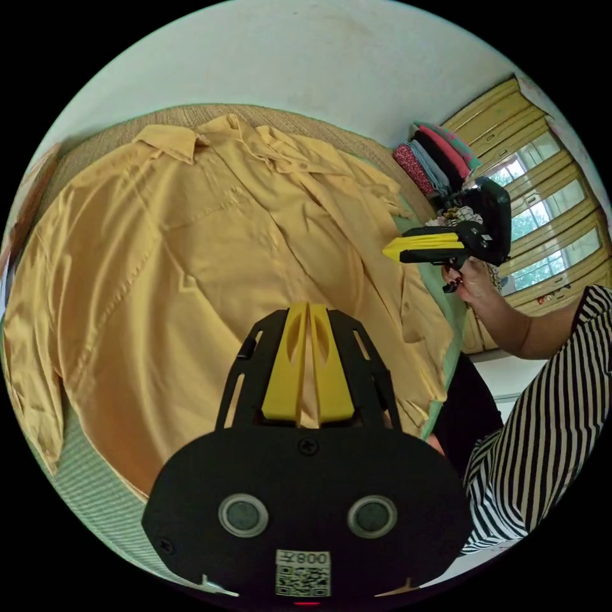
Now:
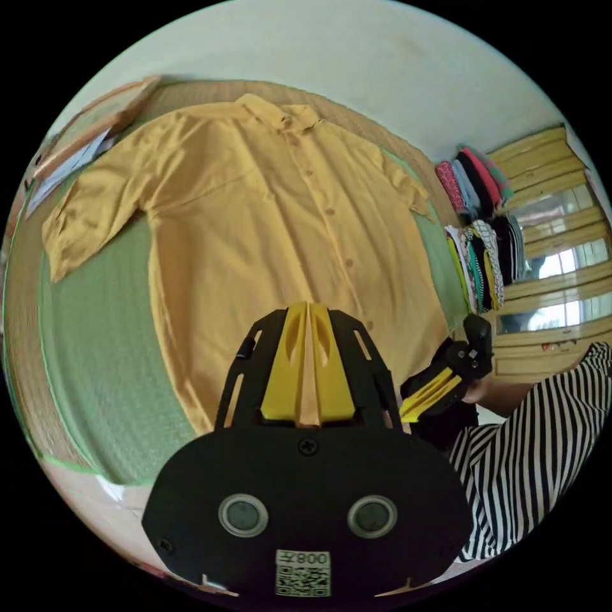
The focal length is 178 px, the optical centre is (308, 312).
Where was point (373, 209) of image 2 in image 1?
[348, 234]
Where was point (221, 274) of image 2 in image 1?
[167, 429]
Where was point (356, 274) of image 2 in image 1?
hidden
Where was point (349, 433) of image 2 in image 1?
on the gripper
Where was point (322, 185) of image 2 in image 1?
[270, 224]
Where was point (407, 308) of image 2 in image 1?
[414, 351]
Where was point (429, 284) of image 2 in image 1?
[429, 303]
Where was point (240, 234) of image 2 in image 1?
[166, 361]
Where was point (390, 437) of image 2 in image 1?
on the gripper
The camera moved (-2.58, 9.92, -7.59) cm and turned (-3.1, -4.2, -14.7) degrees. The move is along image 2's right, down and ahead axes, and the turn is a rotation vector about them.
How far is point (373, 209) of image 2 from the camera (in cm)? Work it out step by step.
Match in image 1: (348, 234)
Lens distortion: too large to triangulate
Estimated depth ~ 31.3 cm
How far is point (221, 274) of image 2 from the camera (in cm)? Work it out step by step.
Match in image 1: (167, 429)
Lens distortion: too large to triangulate
Estimated depth ~ 18.4 cm
